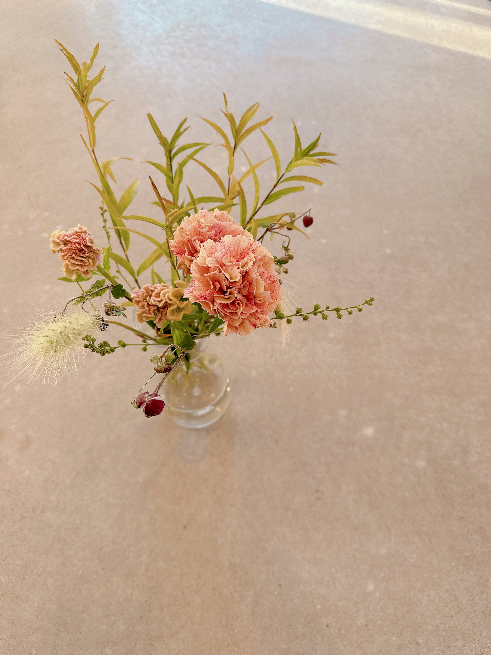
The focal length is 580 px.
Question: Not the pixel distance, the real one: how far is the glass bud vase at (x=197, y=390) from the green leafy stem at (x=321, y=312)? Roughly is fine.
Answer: 234 mm.

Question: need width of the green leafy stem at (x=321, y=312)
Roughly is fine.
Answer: 12 mm.

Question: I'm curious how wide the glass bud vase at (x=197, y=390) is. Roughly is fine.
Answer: 74 mm.

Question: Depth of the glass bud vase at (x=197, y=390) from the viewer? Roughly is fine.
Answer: 633 mm.

